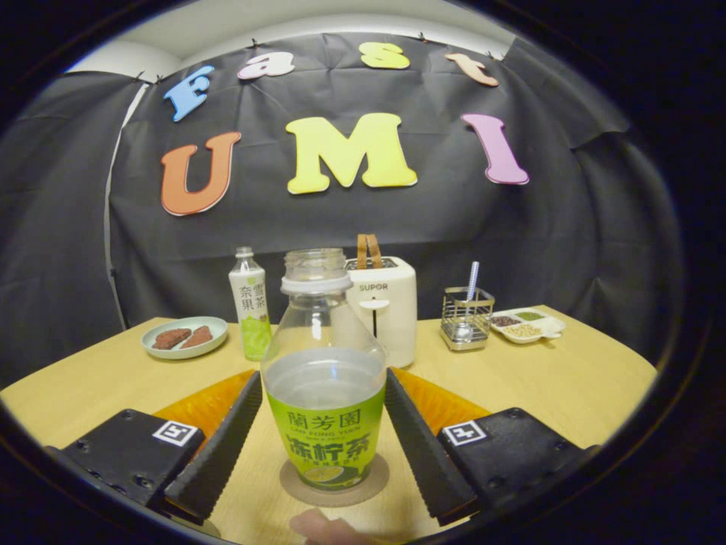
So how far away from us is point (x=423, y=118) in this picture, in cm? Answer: 58.5
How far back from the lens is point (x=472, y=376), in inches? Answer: 12.0
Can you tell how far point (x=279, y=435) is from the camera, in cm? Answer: 18.8
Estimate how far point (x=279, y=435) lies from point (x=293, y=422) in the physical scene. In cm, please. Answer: 13.9
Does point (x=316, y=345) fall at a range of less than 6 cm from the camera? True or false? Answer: false
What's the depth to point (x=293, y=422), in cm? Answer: 10.4
